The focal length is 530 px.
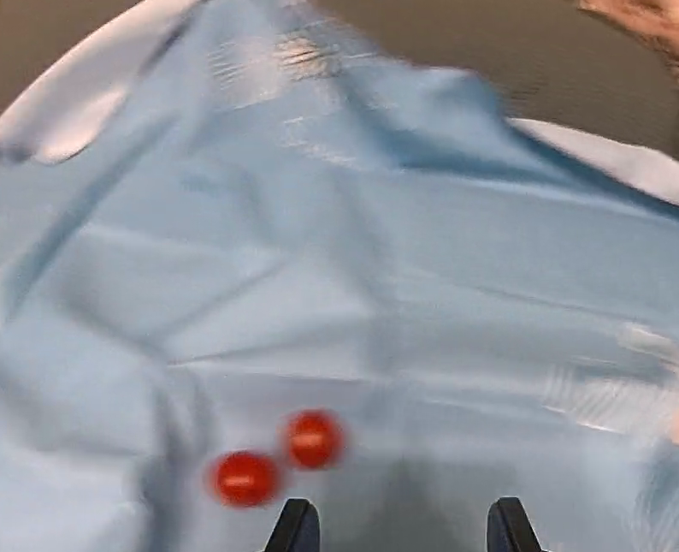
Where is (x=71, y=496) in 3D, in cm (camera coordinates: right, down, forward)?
(-11.5, 8.4, 18.5)

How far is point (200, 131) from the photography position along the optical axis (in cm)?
41.8

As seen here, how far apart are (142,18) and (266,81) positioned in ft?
0.44

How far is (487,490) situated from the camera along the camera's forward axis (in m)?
0.23

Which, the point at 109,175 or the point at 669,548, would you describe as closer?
the point at 669,548

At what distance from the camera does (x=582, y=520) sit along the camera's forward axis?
21.9 centimetres

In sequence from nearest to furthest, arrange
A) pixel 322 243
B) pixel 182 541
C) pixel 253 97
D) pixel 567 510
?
pixel 182 541
pixel 567 510
pixel 322 243
pixel 253 97

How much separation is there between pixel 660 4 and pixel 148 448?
0.64 metres

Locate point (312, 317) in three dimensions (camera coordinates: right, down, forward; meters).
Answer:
(-0.014, 0.022, 0.277)

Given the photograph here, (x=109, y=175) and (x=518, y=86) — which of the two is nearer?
(x=109, y=175)

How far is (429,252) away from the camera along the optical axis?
37.4cm

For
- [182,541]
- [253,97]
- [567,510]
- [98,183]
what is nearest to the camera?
[182,541]

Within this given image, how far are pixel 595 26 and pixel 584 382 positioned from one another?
41.6 centimetres

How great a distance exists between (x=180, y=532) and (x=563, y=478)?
0.19 m

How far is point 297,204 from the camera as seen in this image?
386mm

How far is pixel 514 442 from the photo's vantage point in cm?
24.5

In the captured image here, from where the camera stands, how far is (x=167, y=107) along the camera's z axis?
1.435 feet

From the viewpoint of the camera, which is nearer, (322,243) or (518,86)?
(322,243)

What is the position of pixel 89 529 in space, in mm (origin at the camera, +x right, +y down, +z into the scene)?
(-104, 94, 177)

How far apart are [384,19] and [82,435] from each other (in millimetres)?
408

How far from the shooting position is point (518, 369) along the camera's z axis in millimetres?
255

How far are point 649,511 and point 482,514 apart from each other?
94 mm

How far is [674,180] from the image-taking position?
0.46m
